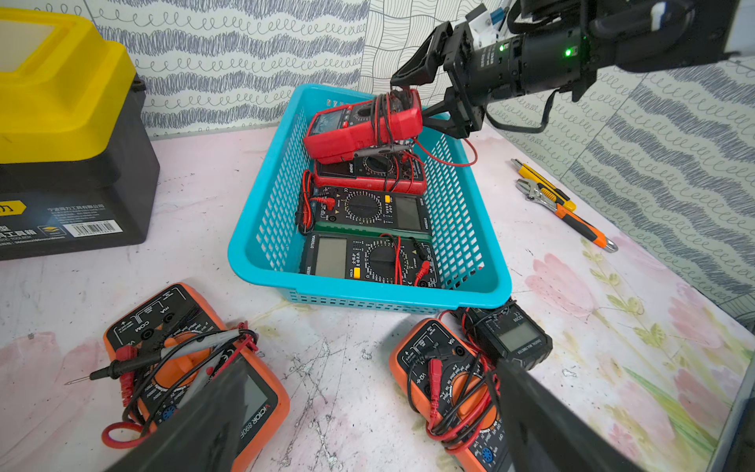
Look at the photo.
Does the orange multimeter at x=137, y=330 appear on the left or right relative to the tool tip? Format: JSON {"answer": "left"}
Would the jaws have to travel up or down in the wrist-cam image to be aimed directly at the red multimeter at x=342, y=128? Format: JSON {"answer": "up"}
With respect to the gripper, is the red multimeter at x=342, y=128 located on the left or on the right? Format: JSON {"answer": "left"}
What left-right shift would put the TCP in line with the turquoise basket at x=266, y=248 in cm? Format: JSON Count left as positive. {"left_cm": 10.8}
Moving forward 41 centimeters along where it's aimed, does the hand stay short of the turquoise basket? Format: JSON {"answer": false}
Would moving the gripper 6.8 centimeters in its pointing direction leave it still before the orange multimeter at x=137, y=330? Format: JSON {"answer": true}
